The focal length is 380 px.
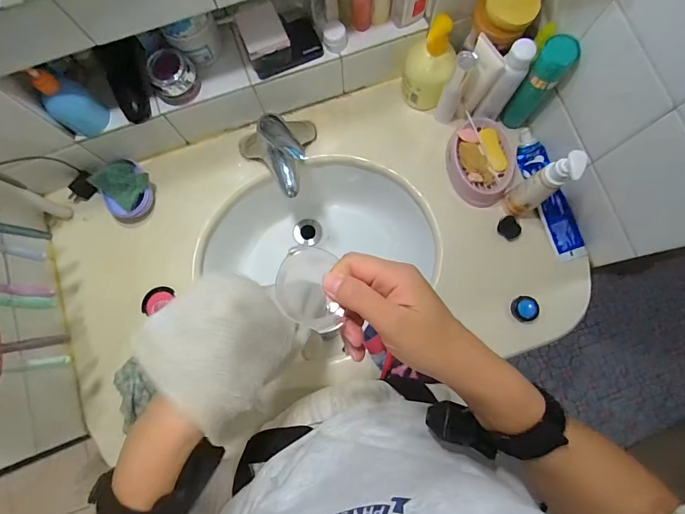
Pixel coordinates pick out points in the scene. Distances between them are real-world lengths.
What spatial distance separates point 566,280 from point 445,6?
0.68 metres

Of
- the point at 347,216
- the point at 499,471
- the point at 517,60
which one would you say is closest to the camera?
the point at 499,471

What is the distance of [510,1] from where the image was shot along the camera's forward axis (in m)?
0.53

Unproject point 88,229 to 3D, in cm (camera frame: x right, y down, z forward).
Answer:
(-44.5, -4.8, 66.0)

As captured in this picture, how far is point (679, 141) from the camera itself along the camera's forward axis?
491 millimetres

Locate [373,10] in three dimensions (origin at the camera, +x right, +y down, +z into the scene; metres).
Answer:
(0.048, -0.379, 0.579)

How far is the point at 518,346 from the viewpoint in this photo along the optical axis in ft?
2.08

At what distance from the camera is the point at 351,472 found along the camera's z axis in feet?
0.95

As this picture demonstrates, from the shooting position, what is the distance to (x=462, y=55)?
543mm

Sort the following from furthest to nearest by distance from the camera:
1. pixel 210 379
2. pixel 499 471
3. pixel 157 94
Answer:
pixel 157 94, pixel 499 471, pixel 210 379

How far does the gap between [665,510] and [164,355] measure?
1.272 feet

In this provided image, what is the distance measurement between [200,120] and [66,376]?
483 millimetres

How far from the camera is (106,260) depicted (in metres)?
0.66

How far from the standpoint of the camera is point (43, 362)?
463 millimetres

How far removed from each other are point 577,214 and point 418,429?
1.605 feet

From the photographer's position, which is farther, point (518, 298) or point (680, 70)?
point (518, 298)

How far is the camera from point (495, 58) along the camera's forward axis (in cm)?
54.4

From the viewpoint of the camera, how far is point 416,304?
0.882 ft

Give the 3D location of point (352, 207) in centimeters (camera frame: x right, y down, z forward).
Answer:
(2.2, -10.3, 78.6)

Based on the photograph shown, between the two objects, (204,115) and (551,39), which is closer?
(551,39)

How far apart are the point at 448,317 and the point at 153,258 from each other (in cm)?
57.1

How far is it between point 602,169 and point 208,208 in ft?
2.19
